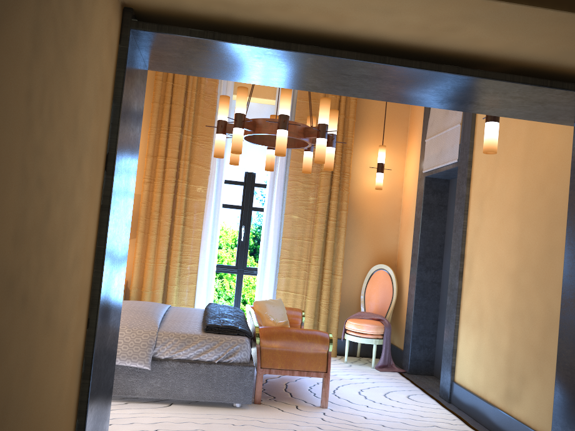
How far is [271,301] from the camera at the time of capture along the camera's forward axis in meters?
5.63

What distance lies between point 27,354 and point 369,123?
5.79m

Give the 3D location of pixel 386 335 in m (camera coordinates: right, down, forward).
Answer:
(1.10, 1.33, 6.11)

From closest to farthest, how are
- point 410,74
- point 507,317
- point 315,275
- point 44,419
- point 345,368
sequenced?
1. point 44,419
2. point 410,74
3. point 507,317
4. point 345,368
5. point 315,275

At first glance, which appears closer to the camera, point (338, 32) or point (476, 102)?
point (338, 32)

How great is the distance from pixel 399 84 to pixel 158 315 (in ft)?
9.32

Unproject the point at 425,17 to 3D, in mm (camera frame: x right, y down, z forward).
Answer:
(544, -778, 2184)

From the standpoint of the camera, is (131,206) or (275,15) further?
(131,206)

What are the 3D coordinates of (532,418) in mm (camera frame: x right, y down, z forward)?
(1647, 1365, 3704)

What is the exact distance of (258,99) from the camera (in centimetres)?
678

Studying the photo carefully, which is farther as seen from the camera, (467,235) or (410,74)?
(467,235)

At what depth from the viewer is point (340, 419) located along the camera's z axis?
4105 mm

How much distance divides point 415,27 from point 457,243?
314cm

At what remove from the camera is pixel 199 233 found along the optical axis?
6421 mm

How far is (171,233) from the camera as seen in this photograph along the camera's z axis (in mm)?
6394

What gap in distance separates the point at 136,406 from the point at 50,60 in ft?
9.98

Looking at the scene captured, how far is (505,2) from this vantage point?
78.6 inches

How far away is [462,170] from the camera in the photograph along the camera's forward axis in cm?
513

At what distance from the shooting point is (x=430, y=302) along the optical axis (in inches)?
238

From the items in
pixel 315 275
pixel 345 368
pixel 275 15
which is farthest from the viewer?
pixel 315 275

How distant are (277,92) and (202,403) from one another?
3.87 meters

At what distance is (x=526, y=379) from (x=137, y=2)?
11.1 ft

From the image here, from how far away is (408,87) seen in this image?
9.17ft
